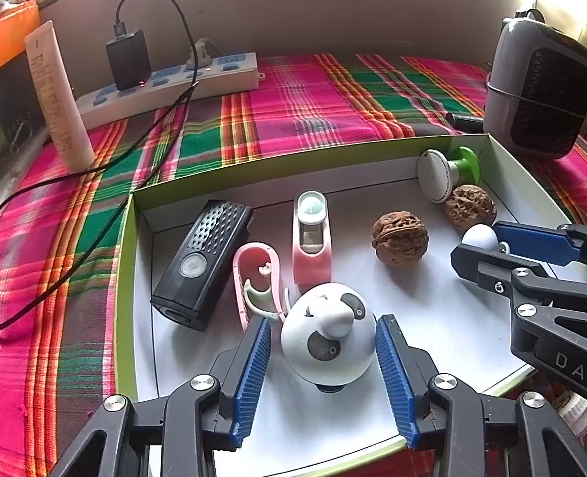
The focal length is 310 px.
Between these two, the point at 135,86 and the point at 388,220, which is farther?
the point at 135,86

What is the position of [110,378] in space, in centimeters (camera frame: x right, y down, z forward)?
(-9.3, 6.8, 12.1)

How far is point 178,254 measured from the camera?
13.7 centimetres

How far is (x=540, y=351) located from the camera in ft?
0.224

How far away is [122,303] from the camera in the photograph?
113 mm

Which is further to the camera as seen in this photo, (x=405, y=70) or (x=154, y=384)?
(x=405, y=70)

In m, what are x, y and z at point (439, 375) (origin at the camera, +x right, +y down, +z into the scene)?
(0.040, 0.039, 0.073)

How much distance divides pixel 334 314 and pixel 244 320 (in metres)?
0.038

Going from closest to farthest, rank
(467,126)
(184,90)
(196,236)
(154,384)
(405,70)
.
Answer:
(154,384), (196,236), (467,126), (184,90), (405,70)

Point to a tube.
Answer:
[58,98]

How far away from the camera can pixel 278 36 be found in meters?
0.404

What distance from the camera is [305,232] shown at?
0.146 metres

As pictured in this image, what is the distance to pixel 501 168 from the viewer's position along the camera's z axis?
0.176 meters

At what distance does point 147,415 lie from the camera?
0.221ft

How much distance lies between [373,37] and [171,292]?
50.6 centimetres

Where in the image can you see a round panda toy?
(327, 338)

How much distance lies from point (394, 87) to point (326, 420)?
13.49 inches

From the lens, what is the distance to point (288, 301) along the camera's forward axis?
0.437ft

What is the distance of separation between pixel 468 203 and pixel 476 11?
1.773ft
